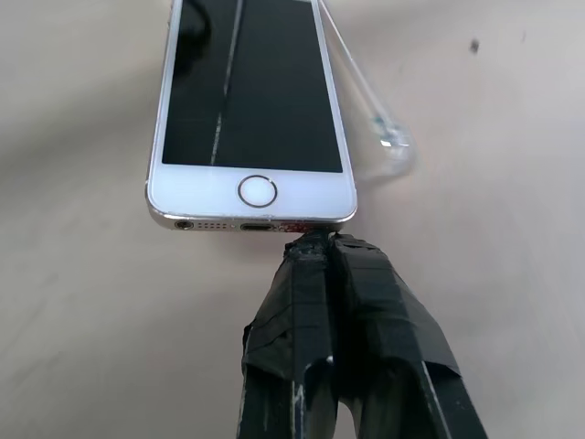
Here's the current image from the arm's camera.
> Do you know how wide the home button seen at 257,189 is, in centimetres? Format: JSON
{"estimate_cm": 1.1}
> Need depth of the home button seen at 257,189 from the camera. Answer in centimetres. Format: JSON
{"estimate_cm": 9.9}
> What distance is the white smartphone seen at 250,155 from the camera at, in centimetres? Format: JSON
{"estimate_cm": 10.2}
